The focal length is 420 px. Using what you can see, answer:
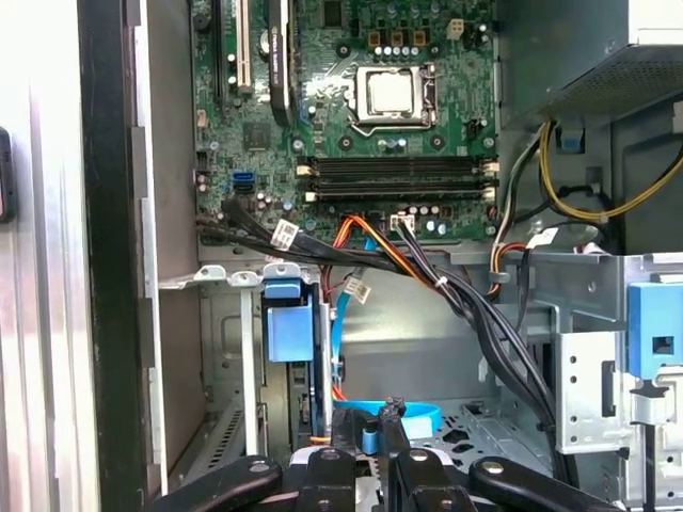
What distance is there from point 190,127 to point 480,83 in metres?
0.24

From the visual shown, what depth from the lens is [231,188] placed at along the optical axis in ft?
1.10

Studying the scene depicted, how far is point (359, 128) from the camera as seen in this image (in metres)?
0.34

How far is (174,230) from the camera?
281 mm

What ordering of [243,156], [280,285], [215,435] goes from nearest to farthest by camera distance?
[280,285] < [215,435] < [243,156]

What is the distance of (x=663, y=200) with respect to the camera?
0.31 metres

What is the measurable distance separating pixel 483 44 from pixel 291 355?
302 mm

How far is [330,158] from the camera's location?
335mm

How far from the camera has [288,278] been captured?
0.21m

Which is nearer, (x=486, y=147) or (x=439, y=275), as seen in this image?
(x=439, y=275)

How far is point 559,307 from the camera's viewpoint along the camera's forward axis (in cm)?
26.7

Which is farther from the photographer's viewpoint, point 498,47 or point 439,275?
point 498,47

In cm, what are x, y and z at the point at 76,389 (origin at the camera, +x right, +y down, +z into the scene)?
(-22.4, 10.9, 35.3)

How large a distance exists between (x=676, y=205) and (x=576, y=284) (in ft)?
0.42

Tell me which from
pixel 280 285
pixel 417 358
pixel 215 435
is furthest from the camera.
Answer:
pixel 417 358

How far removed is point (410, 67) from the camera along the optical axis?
34.2 cm

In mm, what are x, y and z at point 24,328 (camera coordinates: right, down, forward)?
(-265, 56, 348)

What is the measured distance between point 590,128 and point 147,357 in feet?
1.27

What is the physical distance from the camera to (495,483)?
0.10 metres

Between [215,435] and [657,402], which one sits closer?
[657,402]

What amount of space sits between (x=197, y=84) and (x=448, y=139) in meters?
0.21

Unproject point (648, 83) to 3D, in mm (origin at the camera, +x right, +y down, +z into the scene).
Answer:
(193, -112, 263)

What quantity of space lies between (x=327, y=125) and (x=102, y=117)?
0.19 meters
